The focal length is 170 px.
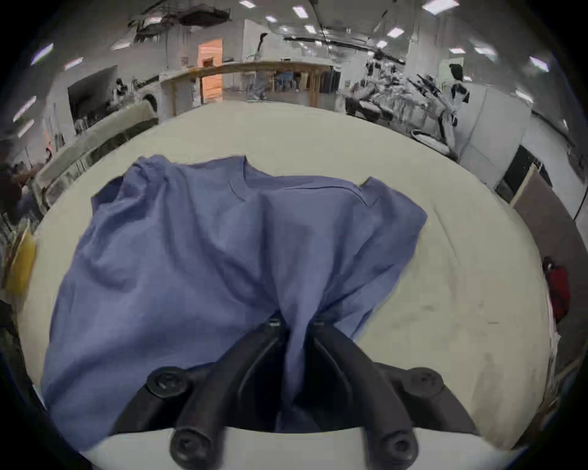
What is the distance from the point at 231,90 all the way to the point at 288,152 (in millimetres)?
7083

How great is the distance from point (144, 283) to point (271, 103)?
2.791ft

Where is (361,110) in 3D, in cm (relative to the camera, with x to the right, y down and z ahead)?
(123.7, -232.3, 252.3)

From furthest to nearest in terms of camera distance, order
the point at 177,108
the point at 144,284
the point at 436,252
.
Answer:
the point at 177,108 > the point at 436,252 > the point at 144,284

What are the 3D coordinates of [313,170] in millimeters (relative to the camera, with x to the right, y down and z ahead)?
(28, -96, 243)

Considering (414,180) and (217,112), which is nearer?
(414,180)

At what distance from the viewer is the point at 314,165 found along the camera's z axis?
0.834 ft

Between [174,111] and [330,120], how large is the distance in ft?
6.877

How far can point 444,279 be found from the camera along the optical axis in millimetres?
140

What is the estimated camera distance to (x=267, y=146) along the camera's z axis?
29.0 centimetres

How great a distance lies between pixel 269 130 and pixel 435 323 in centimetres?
45.1

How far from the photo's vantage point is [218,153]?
0.266 metres

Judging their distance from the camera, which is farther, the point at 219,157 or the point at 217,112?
the point at 217,112

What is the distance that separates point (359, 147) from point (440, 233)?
253 millimetres

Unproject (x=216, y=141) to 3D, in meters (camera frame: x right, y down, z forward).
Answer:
(-0.159, -0.194, 0.303)

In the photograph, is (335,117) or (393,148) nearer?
(393,148)

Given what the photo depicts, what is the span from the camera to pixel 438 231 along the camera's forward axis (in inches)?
7.44

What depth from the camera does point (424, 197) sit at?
24.3 centimetres

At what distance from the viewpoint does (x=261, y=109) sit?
0.538 m

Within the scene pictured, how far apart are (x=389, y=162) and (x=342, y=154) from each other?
0.113 m

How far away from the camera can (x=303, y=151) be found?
28.6 centimetres

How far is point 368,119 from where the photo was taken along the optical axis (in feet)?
8.701

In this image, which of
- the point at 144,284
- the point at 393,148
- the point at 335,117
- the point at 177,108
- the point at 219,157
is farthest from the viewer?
the point at 177,108
